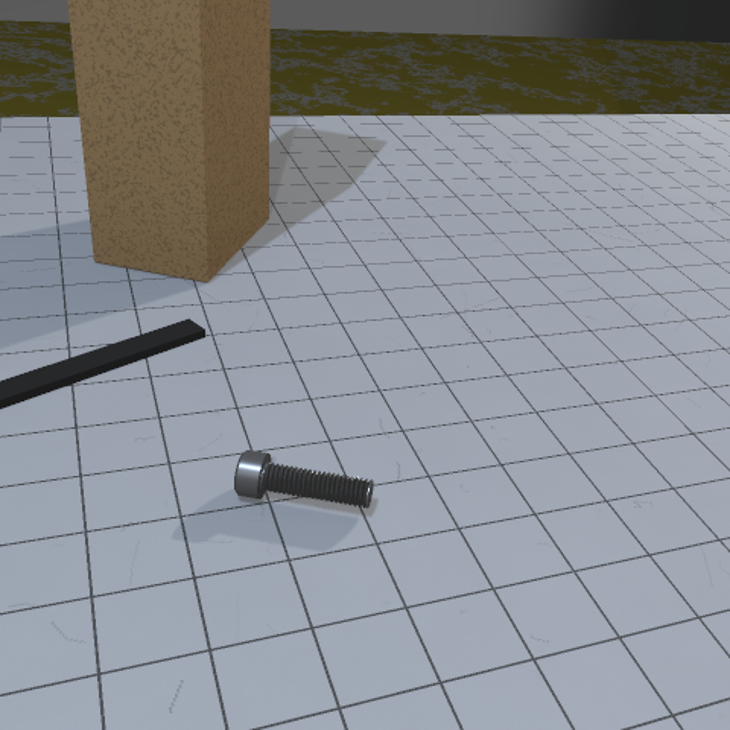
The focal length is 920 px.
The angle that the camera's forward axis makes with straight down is 59°.
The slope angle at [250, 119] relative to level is 90°.
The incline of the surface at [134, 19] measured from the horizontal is 90°.
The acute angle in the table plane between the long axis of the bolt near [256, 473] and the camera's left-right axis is 12°.
